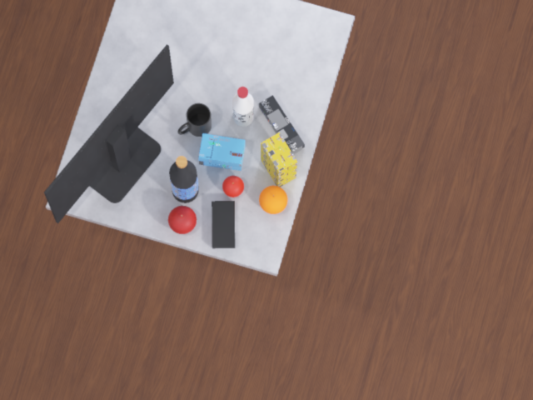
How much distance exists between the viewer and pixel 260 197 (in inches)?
213.83

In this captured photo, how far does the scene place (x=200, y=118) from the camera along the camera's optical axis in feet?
18.180

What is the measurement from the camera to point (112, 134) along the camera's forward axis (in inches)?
206.30

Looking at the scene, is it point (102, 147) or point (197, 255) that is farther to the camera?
point (197, 255)

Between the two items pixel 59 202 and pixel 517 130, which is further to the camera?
pixel 517 130

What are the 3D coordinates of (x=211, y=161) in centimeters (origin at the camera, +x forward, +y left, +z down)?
(545.6, 15.6, -10.9)

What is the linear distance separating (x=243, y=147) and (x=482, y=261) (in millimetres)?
1271

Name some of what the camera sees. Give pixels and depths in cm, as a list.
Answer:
- box [221,152]: 544.4 cm

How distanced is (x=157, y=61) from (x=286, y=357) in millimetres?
1474

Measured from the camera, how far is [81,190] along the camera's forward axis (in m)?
5.363

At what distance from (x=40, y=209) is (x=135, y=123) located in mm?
1119

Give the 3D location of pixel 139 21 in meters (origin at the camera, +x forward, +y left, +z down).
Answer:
(5.620, 0.369, -0.519)

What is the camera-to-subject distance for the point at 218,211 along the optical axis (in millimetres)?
5448

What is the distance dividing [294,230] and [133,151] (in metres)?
1.047

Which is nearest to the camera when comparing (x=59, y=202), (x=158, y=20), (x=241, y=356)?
(x=59, y=202)

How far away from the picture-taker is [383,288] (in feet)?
20.882

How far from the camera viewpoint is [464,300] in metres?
6.356

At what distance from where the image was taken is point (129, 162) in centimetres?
550.1
